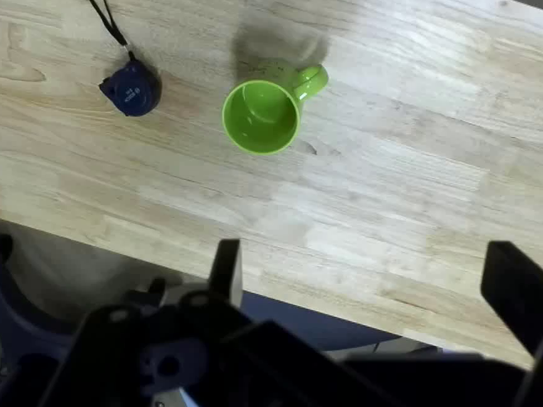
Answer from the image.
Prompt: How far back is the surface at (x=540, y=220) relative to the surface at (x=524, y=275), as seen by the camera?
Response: 18.8in

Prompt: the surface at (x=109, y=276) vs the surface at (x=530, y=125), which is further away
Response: the surface at (x=109, y=276)

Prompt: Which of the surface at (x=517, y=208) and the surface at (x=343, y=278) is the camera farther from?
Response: the surface at (x=343, y=278)

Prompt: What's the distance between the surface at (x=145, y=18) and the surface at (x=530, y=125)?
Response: 19.0in

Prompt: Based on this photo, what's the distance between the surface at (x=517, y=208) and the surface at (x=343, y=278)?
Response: 10.5in

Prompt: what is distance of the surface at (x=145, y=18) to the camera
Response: 21.5in

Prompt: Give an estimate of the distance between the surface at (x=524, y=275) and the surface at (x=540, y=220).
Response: 22.0in

